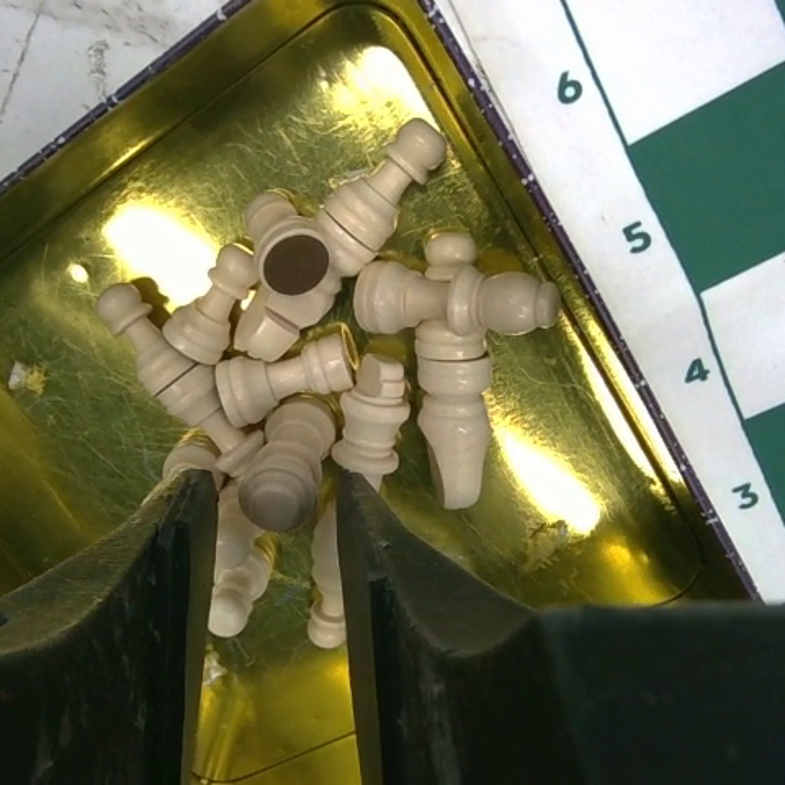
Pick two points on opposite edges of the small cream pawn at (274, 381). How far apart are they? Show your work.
True size ≈ 3.2 cm
Edges: (219, 397), (350, 360)
Size in the image = √((350 - 219)² + (397 - 360)²) = 136 px
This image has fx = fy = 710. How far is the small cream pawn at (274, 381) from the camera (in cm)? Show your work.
Distance = focal length × true size / size in the image = 710 × 3.2 / 136 = 16.7 cm
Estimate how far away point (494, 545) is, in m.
0.189
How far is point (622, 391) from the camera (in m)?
0.171
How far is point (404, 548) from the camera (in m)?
0.098
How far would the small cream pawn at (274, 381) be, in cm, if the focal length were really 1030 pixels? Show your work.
Distance = focal length × true size / size in the image = 1030 × 3.2 / 136 = 24.2 cm
